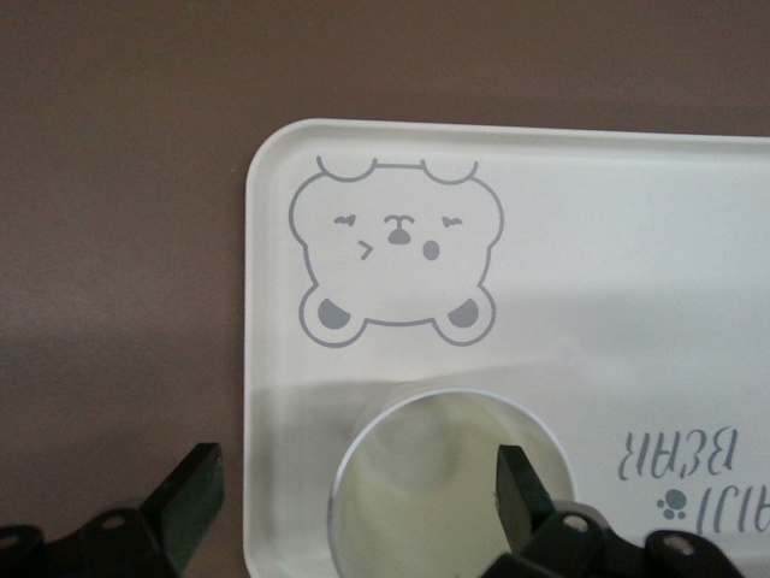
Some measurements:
The tray at column 466, row 289 right of the gripper? Answer yes or no. Answer: Yes.
How much approach distance remains between the fingertips and the tray at column 466, row 289? Answer: Roughly 6.7 centimetres ahead of the tips.
